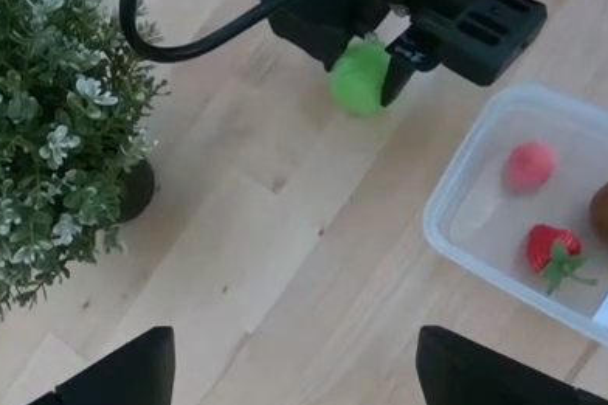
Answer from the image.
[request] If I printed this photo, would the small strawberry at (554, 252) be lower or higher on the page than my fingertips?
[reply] In the photo, the small strawberry at (554, 252) appears higher than the fingertips.
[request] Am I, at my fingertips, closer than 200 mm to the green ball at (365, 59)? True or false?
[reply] false
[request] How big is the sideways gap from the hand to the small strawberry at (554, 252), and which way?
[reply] The left/right gap between the gripper fingers and the small strawberry at (554, 252) measures 17.7 cm to the right.
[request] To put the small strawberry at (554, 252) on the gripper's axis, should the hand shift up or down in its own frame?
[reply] In the gripper's frame, pointing straight at the small strawberry at (554, 252) requires the gripper to move down.
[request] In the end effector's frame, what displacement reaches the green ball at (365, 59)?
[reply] The fingertips will meet the green ball at (365, 59) after a gripper-frame move of 6.7 cm to the right, 7.2 cm up and 28.0 cm forward.
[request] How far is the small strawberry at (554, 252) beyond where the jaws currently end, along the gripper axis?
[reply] In the gripper's forward direction, the gap from the tips to the small strawberry at (554, 252) measures 20.0 cm.
